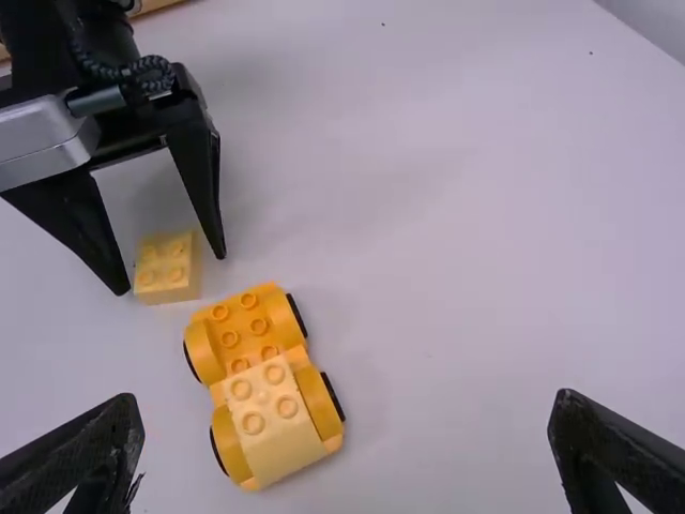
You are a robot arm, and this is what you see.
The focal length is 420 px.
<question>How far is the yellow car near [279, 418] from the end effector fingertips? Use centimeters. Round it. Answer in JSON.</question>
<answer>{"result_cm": 10}</answer>
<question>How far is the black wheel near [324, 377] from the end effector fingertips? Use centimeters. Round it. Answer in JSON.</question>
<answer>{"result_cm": 12}</answer>
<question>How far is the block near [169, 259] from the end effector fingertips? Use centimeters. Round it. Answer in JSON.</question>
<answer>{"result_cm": 18}</answer>
